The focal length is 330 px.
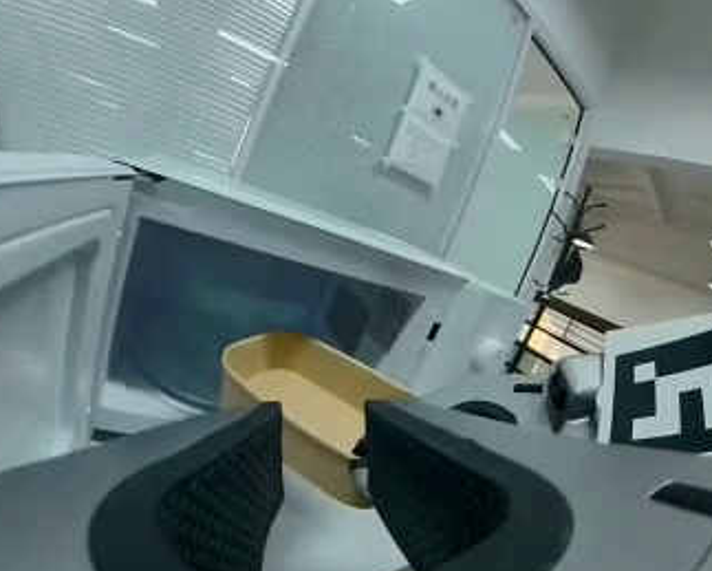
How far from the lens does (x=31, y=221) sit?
0.09 m

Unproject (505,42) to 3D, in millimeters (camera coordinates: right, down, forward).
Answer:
(786, -1188, 1354)

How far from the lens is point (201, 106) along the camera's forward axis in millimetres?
840

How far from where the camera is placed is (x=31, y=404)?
133 millimetres

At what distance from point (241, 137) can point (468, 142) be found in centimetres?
105.4

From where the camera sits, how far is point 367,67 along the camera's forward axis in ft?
3.47

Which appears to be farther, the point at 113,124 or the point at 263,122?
the point at 263,122

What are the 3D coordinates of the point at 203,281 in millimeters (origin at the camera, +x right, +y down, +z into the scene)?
(-197, -3, 405)

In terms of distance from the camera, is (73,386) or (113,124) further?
(113,124)

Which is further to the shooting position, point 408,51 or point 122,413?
point 408,51

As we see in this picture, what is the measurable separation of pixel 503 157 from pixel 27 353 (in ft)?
6.47

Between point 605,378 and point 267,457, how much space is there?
0.446ft

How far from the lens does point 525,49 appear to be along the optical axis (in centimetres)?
141.5

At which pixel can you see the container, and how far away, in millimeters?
(307, 400), 302 millimeters

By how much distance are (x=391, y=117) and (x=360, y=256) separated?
3.605 feet

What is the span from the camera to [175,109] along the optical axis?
0.80 m

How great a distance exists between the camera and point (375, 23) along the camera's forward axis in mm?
1001

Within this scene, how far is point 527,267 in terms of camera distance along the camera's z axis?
218.6 cm
